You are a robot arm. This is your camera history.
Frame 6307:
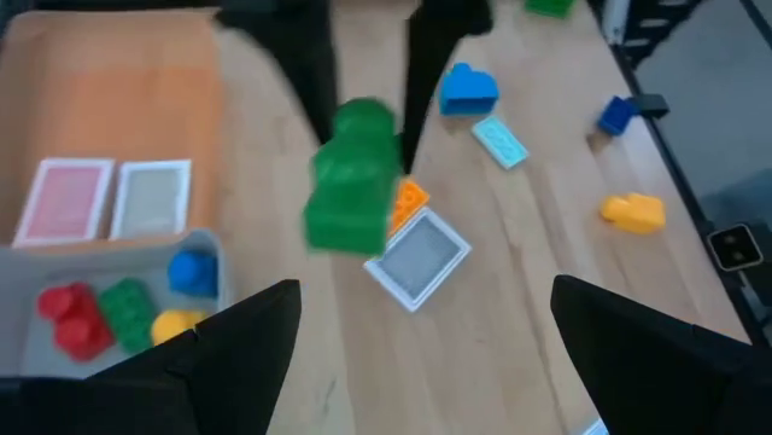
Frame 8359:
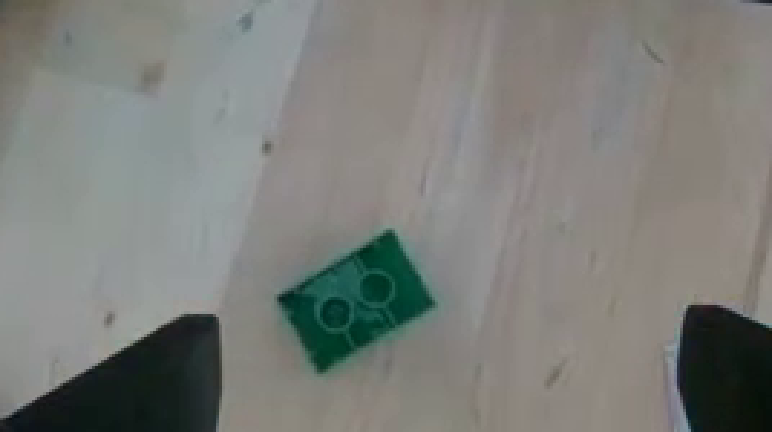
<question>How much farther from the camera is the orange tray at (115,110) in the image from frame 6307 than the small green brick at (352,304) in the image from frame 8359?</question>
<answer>10.2 centimeters</answer>
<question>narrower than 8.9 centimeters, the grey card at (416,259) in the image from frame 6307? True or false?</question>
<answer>true</answer>
